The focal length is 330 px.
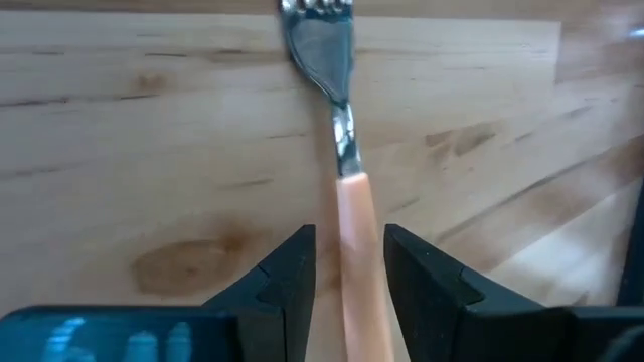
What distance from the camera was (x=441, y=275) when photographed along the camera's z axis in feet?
0.231

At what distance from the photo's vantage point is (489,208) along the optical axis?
0.582 feet

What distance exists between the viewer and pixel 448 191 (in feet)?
0.500

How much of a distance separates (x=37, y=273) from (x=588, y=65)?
283mm

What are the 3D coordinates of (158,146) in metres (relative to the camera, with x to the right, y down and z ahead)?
(-0.042, -0.009, 0.081)

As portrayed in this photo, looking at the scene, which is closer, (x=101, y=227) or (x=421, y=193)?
(x=101, y=227)

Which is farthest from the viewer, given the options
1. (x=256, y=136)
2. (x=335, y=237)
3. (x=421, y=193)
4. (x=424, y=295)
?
(x=421, y=193)

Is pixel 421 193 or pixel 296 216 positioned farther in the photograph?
pixel 421 193

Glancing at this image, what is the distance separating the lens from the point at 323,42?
9.5 cm

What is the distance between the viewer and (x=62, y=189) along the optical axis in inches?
2.87

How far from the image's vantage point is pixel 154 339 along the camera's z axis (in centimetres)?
3.6

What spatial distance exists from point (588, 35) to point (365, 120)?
0.178 meters

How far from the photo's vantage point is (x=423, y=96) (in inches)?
5.06

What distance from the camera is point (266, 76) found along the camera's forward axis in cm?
9.3

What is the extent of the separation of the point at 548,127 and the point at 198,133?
0.200 m

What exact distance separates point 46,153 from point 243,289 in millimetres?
52

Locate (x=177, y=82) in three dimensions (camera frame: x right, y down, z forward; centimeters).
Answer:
(-3.6, -2.5, 8.1)

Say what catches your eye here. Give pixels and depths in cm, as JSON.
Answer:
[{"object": "fork", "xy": [346, 217], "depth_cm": 11.4}]
